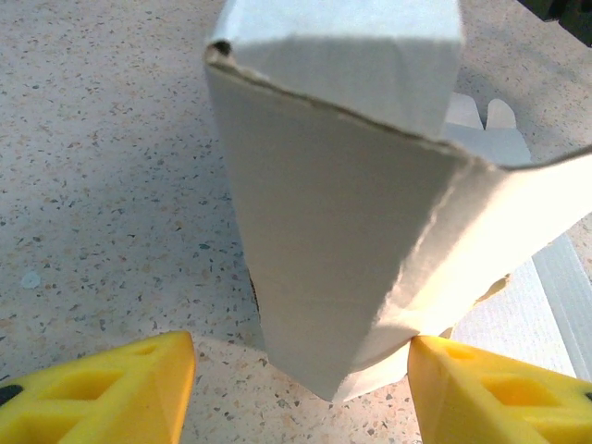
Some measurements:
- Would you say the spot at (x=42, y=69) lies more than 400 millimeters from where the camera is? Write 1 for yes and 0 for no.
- 0
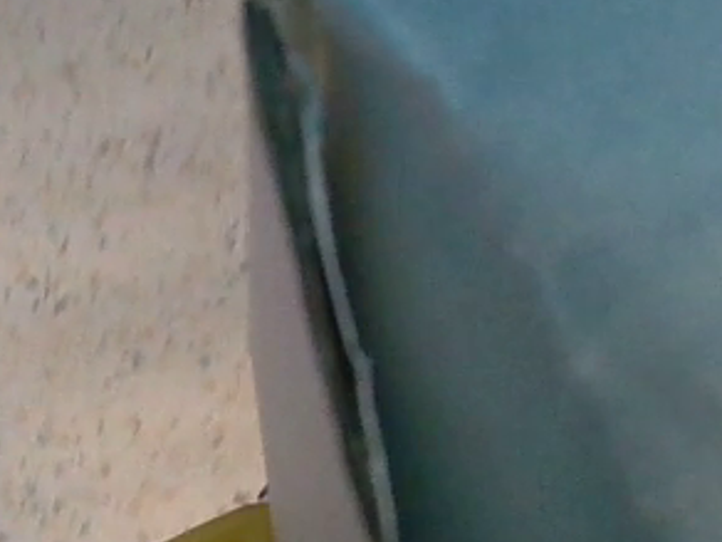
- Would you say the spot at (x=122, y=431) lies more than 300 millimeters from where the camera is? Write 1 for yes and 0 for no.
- 0
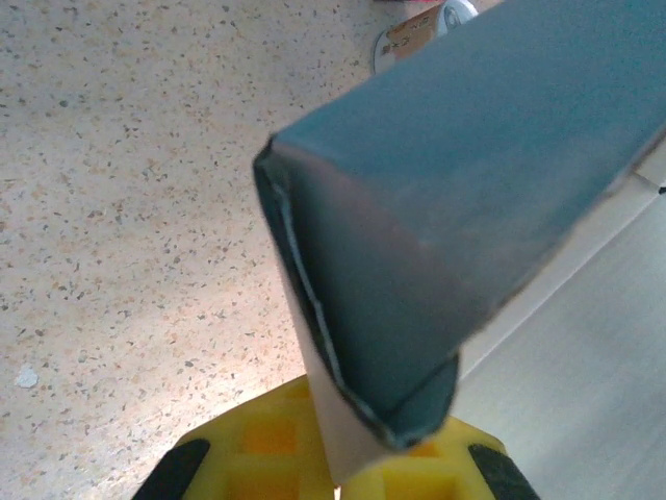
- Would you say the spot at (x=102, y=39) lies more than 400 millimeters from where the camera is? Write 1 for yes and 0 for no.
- 0
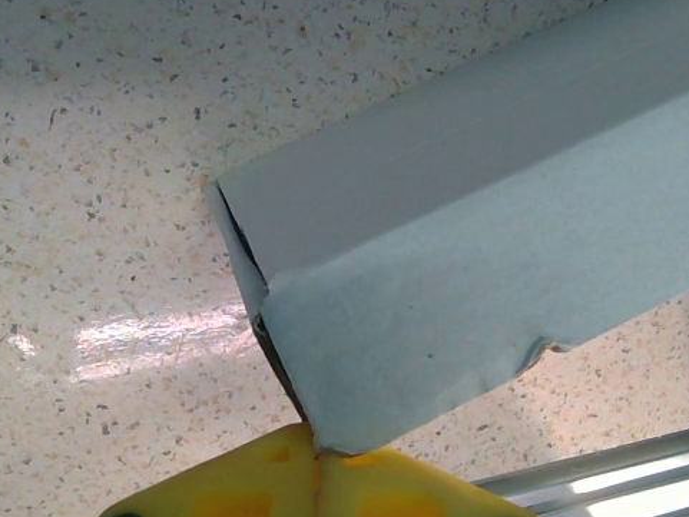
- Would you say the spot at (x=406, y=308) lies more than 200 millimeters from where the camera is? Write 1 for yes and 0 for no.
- 0
